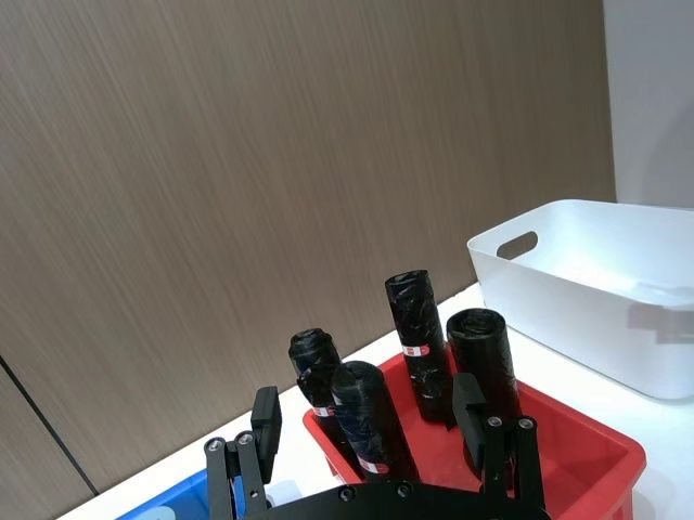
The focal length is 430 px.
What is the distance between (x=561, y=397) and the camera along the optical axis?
450mm

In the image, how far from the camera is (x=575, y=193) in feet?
2.621

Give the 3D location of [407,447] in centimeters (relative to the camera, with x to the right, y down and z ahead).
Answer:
(4.6, 15.4, 33.8)

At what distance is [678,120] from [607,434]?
2.110 ft

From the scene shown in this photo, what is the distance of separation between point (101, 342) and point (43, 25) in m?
0.339

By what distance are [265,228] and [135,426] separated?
29.5cm

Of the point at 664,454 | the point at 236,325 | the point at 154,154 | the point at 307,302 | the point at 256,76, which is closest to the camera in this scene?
the point at 664,454

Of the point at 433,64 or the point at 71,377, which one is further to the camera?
the point at 433,64

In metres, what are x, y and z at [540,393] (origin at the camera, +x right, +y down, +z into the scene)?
(0.167, 0.122, 0.371)

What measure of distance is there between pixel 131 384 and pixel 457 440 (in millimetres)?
385

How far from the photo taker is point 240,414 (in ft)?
1.925

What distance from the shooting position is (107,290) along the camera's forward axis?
1.599ft

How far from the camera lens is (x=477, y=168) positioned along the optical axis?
2.250ft

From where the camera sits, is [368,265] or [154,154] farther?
[368,265]

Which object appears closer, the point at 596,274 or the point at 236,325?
the point at 236,325

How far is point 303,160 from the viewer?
1.838 feet

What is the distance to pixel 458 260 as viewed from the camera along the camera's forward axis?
0.706 metres

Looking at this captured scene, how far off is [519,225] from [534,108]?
0.730ft

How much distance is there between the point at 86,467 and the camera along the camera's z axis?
51.0cm

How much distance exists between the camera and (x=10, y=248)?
440 mm

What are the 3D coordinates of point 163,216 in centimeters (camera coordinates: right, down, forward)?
(-21.8, -4.5, 49.9)

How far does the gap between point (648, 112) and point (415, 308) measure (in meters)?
0.634

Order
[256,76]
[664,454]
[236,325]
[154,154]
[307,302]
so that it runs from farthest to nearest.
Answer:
[307,302]
[236,325]
[256,76]
[154,154]
[664,454]
